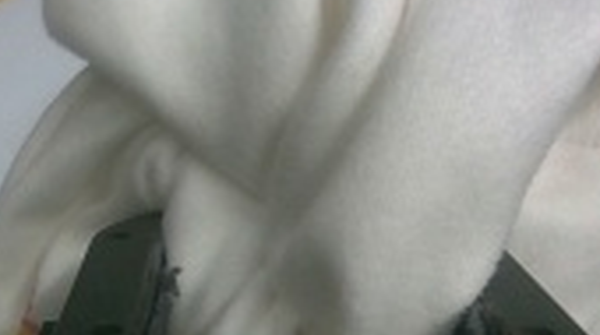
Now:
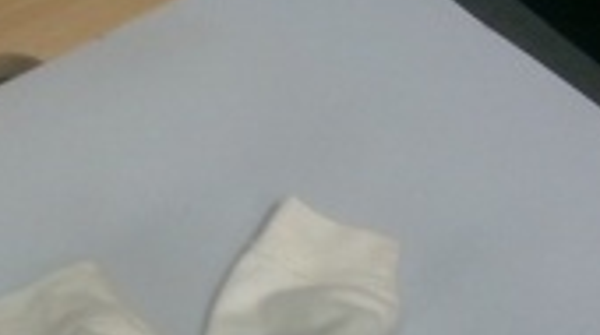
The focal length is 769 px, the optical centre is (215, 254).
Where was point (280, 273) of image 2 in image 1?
hidden
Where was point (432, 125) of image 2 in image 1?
out of view
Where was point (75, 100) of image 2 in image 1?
[30, 35]
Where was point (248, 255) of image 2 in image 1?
hidden
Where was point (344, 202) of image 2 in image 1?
hidden
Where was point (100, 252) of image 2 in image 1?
hidden
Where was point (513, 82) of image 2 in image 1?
out of view
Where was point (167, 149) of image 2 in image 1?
hidden
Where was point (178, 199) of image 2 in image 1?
hidden
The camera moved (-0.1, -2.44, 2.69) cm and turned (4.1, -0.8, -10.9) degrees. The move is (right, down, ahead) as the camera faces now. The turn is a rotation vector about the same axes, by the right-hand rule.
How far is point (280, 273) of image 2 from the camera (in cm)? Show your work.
Same point in image 1: hidden, so can't triangulate
Depth ≈ 34.2 cm
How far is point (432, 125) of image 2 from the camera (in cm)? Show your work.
Same point in image 1: out of view, so can't triangulate
Depth ≈ 40.9 cm
